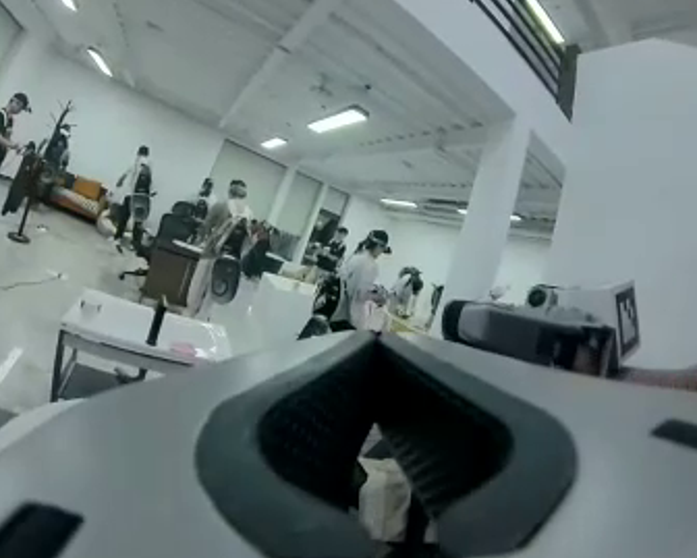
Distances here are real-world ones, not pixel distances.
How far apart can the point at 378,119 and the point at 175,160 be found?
3.812m

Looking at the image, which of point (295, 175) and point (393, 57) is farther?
point (295, 175)

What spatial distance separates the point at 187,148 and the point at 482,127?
4884 mm

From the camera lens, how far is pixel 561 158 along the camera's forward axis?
2.229 meters

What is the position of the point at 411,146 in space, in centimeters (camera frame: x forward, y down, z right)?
(341.5, -155.5, 75.3)

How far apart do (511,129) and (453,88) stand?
67.3 cm

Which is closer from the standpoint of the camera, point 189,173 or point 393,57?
point 393,57

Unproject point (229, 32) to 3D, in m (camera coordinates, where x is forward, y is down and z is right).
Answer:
(2.196, -2.183, -1.173)

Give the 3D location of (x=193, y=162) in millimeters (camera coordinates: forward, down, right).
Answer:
(5043, -1934, -2810)

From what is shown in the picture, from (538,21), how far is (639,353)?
295.4 centimetres

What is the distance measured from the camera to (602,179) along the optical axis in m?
2.016

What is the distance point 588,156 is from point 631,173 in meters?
0.436

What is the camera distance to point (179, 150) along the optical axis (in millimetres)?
4880

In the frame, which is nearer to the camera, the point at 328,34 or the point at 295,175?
the point at 328,34

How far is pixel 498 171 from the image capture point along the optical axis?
1.905 m

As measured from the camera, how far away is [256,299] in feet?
14.998

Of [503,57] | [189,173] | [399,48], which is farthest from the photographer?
[189,173]

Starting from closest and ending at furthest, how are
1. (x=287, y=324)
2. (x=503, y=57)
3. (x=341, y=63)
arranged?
(x=503, y=57)
(x=341, y=63)
(x=287, y=324)

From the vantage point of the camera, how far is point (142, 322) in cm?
130.5

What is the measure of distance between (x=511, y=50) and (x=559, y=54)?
136.5 cm

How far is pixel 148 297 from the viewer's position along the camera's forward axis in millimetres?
3128

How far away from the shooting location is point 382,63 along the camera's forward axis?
208.2cm

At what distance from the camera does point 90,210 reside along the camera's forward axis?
4.460 metres
